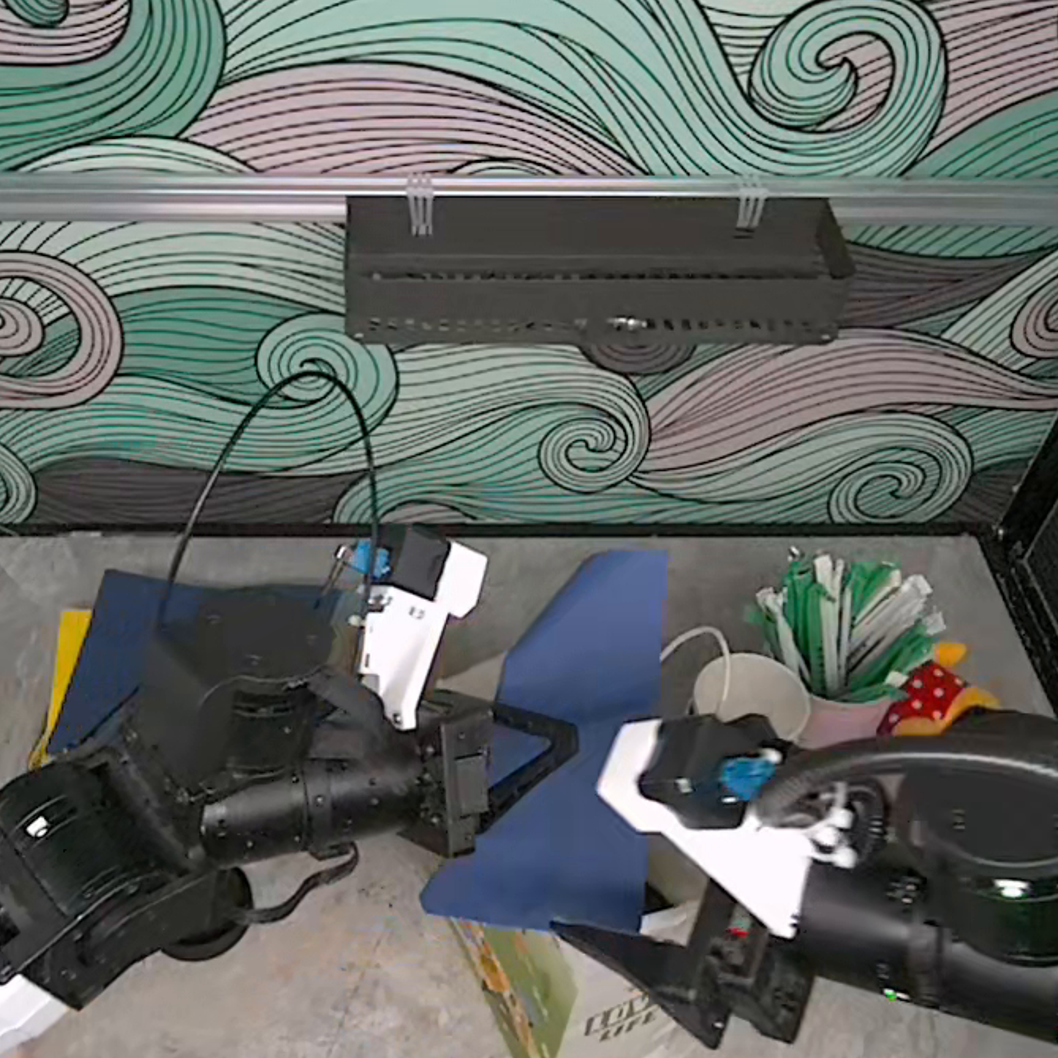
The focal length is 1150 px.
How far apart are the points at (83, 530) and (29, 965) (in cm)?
91.4
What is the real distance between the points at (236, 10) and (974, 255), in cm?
66.7
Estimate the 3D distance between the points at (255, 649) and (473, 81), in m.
0.658
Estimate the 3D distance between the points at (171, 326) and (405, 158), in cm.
28.2
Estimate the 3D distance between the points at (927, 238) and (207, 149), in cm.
63.1
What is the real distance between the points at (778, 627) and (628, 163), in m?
0.409
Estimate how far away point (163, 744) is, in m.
0.438
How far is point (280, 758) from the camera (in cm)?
46.1
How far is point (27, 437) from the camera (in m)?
1.180
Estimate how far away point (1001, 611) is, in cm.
118.0
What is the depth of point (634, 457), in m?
1.219
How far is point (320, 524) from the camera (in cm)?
126.7
